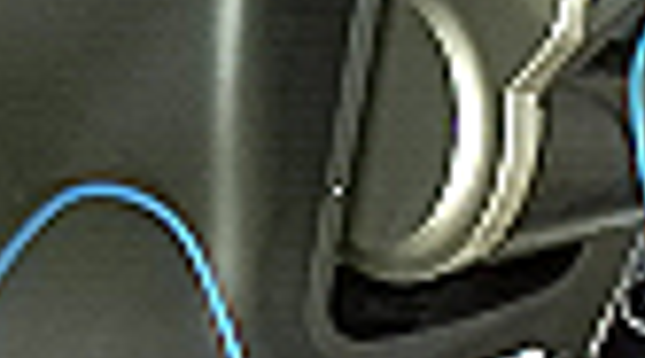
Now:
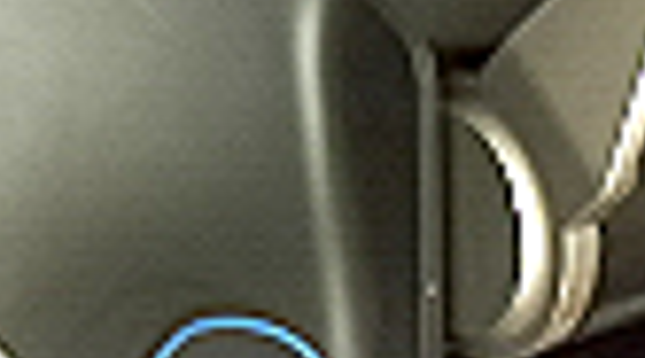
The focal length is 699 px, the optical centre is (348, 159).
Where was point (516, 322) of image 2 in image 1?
[429, 239]
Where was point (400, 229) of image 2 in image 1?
[312, 119]
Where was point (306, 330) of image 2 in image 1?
[185, 220]
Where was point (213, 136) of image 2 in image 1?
out of view
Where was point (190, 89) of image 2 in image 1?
out of view
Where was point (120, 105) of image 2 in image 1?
out of view
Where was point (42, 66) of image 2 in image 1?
out of view
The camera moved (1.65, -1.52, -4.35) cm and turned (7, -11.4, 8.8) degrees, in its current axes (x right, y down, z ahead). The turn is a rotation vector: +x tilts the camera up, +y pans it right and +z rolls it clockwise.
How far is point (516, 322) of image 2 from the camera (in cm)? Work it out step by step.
Same point in image 1: (429, 239)
Lens distortion: small
Corrected for the turn = (429, 239) rotated by (-7, 11.4, -8.8) degrees = (597, 307)
Shift in x = 597 − 516 = 81 px
Pixels from centre = 597 − 348 = 249 px
Depth = (focal length × move right − pixels from centre × move ahead) / shift = (699 × 1.65 − 249 × (-4.35)) / 81 = (1153.35 − (-1083.15)) / 81 = 2236.5 / 81 = 27.6 cm
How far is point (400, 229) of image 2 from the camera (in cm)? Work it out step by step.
Same point in image 1: (312, 119)
Lens distortion: small
Corrected for the turn = (312, 119) rotated by (-7, 11.4, -8.8) degrees = (452, 200)
Shift in x = 452 − 400 = 52 px
Pixels from centre = 452 − 348 = 104 px
Depth = (focal length × move right − pixels from centre × move ahead) / shift = (699 × 1.65 − 104 × (-4.35)) / 52 = (1153.35 − (-452.4)) / 52 = 1605.75 / 52 = 30.9 cm
